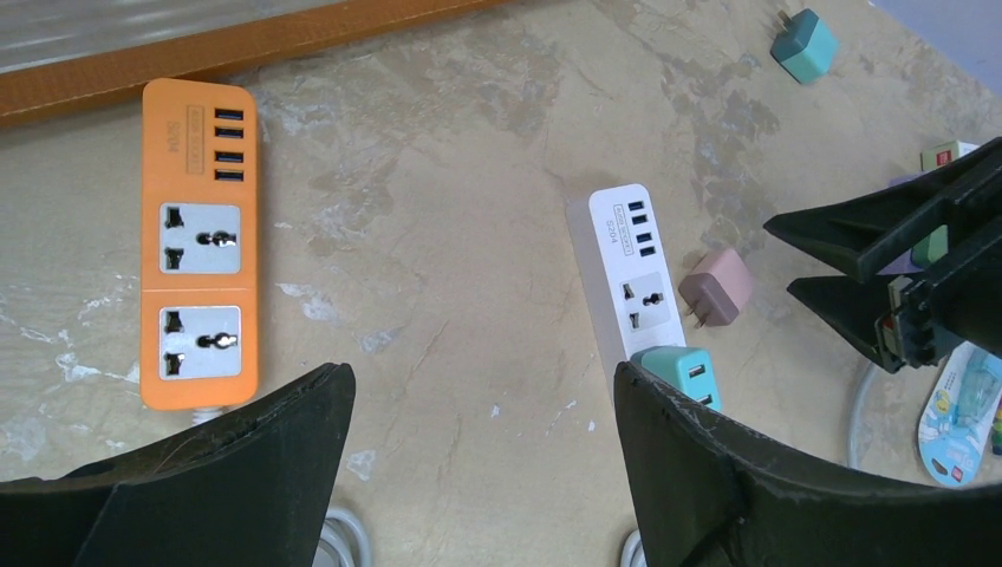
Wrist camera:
<question>From the camera's view, compared with the plug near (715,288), is the orange power strip right or left?</question>
<answer>left</answer>
<question>To bring the orange power strip over to the plug, does the robot need to move it down or up in the image?</question>
<answer>down</answer>
<question>Relative to where the plug is, is the orange power strip closer to the lens or farther from it?</question>
<answer>closer</answer>
<question>Is the plug more than 3 centimetres in width? Return a boolean.</question>
<answer>True</answer>
